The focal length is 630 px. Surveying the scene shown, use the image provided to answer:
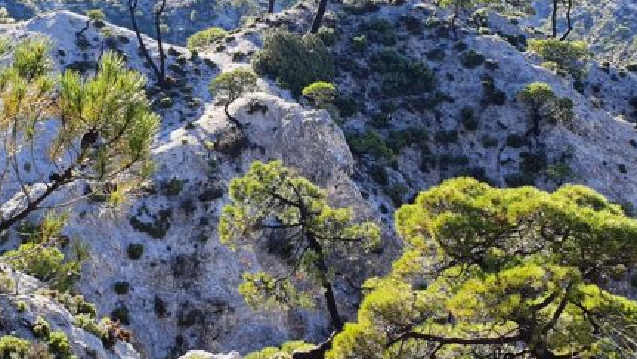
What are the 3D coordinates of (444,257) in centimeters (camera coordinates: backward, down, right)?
(-1379, 171, 274)

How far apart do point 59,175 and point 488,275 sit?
986cm

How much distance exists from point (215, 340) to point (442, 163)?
1897 cm

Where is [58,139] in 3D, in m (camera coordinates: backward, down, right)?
(-3.72, -0.24, -1.55)

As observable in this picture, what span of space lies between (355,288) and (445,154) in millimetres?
17562

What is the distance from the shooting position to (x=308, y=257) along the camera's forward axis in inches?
715

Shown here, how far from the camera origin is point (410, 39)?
150 feet

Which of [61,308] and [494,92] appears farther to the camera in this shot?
[494,92]

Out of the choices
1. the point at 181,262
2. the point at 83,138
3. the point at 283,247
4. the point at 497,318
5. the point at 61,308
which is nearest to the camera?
the point at 83,138

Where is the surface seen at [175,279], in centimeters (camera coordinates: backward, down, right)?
(-2524, 405, -579)

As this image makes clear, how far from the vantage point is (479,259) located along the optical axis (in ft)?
43.7

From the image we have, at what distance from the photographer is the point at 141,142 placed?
372cm

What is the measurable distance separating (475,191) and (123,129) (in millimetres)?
10872

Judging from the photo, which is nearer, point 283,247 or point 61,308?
point 61,308

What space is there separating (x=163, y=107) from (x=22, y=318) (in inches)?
800

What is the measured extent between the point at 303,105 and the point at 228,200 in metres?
10.2

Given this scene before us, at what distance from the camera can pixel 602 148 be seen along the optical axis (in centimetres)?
3751

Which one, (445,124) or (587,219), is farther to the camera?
(445,124)

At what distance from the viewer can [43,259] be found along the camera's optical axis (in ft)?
14.0

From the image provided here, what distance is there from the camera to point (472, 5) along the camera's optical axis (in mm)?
50402

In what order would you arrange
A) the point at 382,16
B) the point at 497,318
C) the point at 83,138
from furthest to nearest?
the point at 382,16
the point at 497,318
the point at 83,138

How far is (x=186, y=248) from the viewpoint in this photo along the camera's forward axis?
25917 mm

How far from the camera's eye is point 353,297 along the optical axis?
1011 inches
